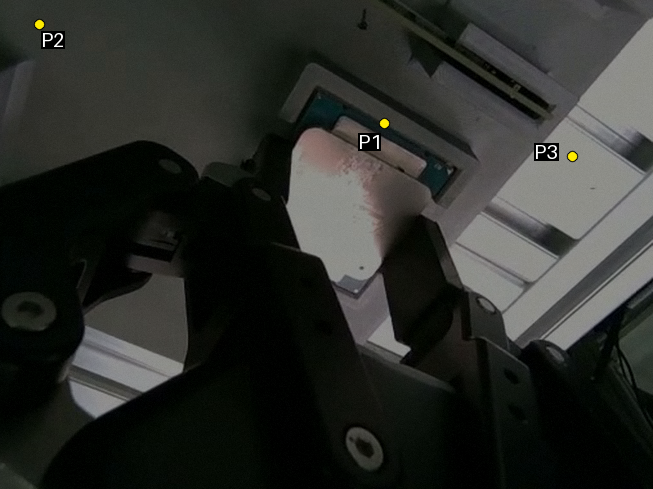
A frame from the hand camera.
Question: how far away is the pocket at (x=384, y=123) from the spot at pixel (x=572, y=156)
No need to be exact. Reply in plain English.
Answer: 7 centimeters

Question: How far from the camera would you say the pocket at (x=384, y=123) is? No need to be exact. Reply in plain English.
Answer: Looks like 14 centimeters.

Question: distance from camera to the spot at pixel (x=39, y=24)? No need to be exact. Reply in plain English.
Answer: About 14 centimeters.

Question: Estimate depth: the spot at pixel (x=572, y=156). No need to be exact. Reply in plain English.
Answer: 17 centimeters from the camera.

